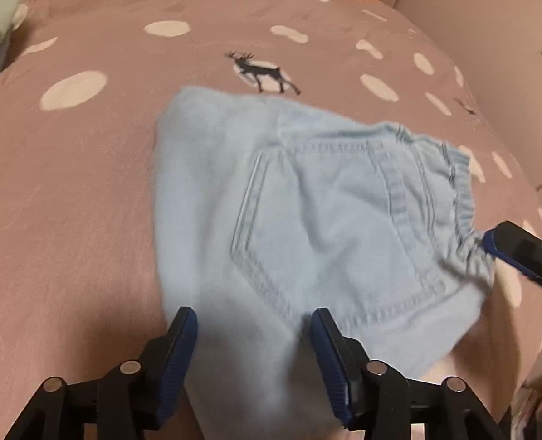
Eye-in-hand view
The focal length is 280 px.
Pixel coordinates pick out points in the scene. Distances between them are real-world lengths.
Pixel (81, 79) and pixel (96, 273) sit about 0.21 m from each other.
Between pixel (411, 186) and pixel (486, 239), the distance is 0.08 m.
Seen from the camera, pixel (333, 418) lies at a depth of 0.10 m.
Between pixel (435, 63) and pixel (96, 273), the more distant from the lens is pixel (435, 63).
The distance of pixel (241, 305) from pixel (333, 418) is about 0.07 m.
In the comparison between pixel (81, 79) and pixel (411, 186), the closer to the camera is pixel (411, 186).
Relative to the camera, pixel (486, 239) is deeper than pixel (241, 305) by 0.05 m.
